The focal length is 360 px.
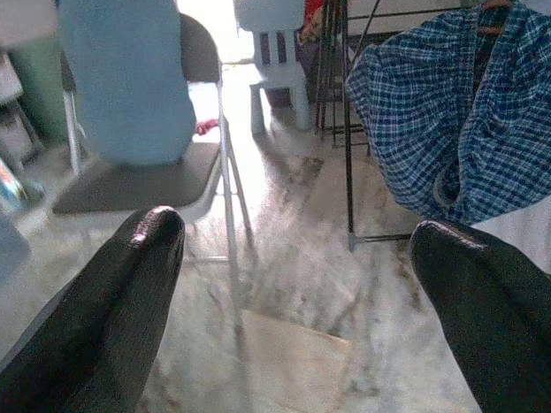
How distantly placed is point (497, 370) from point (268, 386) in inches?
34.35

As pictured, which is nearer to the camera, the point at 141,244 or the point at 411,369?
the point at 141,244

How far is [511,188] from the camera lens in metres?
0.567

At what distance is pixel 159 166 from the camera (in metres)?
0.925

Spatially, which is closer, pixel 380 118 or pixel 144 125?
pixel 380 118

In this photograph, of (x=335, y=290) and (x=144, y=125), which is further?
(x=335, y=290)

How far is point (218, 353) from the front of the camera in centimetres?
91.7

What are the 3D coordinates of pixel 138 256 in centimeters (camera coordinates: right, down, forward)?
(-2.8, 1.0, 7.3)

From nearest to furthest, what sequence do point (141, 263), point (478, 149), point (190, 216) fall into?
point (141, 263) → point (478, 149) → point (190, 216)

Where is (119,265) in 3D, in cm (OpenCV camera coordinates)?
(-3.0, 1.1, 6.9)

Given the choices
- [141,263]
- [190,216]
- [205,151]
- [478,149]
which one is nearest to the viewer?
[141,263]

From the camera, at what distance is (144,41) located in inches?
32.63

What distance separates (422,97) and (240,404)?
0.745 metres

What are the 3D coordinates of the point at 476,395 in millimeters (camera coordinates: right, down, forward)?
(43, 41, 77)

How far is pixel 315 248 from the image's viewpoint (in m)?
1.203

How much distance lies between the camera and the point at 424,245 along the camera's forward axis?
0.095 metres

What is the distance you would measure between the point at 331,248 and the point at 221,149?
1.667ft

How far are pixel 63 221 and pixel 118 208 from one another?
0.416ft

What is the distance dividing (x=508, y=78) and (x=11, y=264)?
23.32 inches

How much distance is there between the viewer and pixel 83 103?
35.38 inches

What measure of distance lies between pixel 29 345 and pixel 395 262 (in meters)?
1.167

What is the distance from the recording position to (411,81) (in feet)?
1.902

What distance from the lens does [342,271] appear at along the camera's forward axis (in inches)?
43.97
